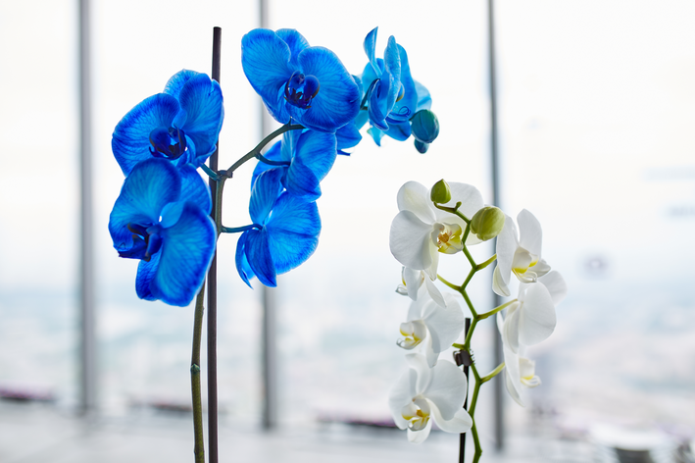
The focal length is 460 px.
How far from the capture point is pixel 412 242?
1.02 ft

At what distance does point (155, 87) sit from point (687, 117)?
2.44 meters

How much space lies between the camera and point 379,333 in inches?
82.0

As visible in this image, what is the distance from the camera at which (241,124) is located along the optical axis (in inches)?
88.4

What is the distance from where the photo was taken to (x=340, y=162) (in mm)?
2092

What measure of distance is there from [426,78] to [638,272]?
1.18 metres

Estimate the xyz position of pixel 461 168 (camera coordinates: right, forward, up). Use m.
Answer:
(0.50, 2.01, 0.28)

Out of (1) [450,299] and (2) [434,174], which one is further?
(2) [434,174]

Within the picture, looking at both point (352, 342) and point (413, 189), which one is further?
point (352, 342)

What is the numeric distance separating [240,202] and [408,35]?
1.07 metres

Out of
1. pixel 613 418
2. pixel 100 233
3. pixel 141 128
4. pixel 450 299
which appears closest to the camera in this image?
pixel 141 128

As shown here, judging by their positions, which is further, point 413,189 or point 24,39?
point 24,39

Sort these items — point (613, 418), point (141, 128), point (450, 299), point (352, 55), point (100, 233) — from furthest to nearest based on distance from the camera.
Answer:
point (100, 233)
point (352, 55)
point (613, 418)
point (450, 299)
point (141, 128)

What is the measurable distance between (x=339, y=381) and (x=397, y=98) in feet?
6.50

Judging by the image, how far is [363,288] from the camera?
212 centimetres

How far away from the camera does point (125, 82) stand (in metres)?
2.45

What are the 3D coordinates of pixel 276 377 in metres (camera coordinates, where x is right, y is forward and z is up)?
(-0.34, 2.20, -0.70)

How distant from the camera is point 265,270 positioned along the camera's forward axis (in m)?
0.31

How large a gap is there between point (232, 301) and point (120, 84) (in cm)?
133

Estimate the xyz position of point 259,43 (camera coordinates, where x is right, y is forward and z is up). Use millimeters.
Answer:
(-58, 302, 124)

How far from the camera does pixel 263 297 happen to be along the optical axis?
2.20 metres

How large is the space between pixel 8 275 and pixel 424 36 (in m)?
2.58

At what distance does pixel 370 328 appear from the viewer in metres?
2.10
